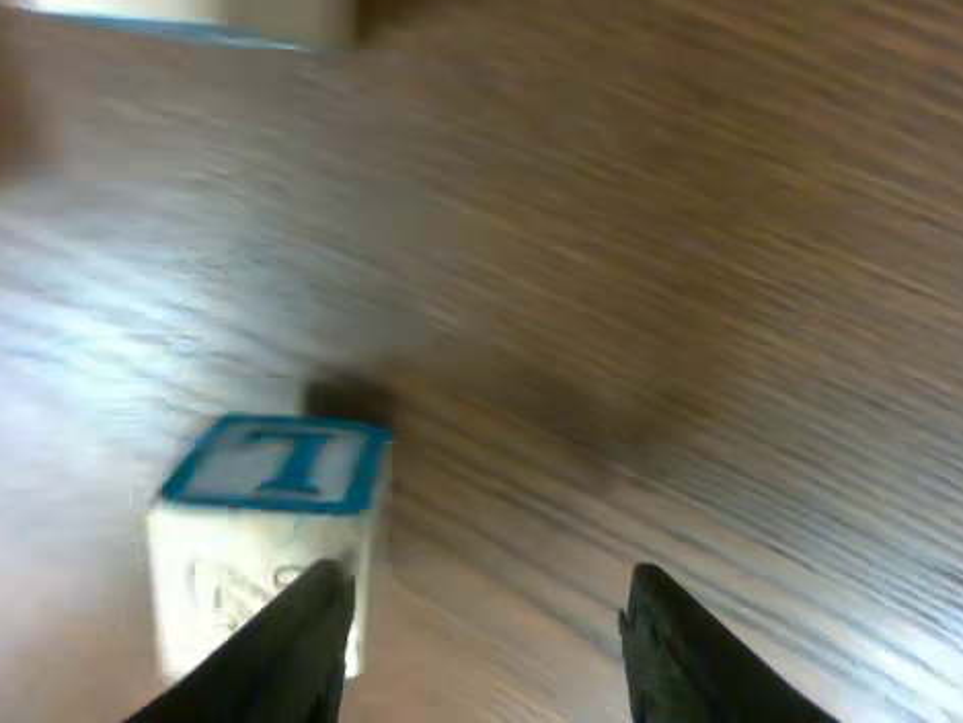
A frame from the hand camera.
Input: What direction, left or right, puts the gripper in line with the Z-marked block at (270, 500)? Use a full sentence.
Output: The side of the gripper that the Z-marked block at (270, 500) is on is the left.
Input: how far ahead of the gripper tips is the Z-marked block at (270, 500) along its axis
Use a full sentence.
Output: The axial distance from the jaws to the Z-marked block at (270, 500) is 0.7 centimetres.
